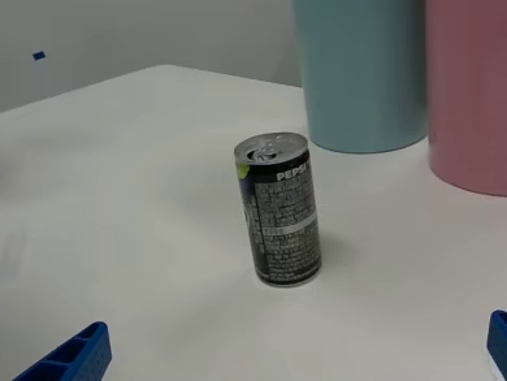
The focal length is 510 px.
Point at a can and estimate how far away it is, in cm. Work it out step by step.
Location: (282, 210)
Opposite edges: (267, 132), (293, 285)
Apparent span = sqrt((293 - 267)^2 + (285 - 132)^2) = 155 px
Real span ≈ 11.4 cm
Depth = focal length * real span / apparent span = 510 * 11.4 / 155 = 37.5 cm
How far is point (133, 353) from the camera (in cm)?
33.7
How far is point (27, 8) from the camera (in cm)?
136.2
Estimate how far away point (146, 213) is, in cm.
50.8
